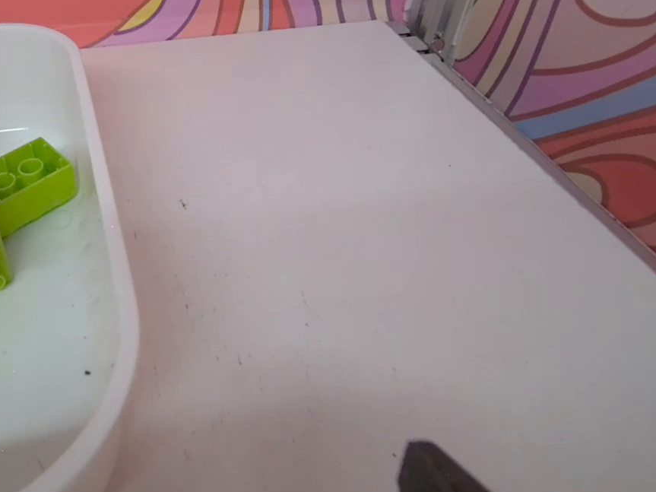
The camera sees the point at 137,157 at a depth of 0.28 m.
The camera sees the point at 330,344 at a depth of 0.23 m.
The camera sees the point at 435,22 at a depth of 0.48 m.
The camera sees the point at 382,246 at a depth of 0.27 m.
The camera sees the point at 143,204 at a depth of 0.26 m.
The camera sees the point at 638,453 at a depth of 0.23 m.
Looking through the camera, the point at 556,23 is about 0.41 m away.
